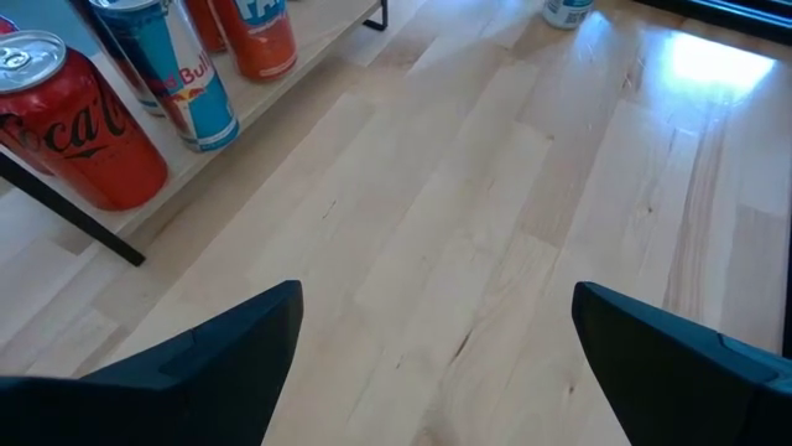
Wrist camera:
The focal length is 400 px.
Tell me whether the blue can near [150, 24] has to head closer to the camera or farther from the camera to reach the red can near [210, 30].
Farther.
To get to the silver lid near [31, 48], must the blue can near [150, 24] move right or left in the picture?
Left.
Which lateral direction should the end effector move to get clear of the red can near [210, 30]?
Right.
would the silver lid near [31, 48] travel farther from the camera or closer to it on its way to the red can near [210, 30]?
Farther.
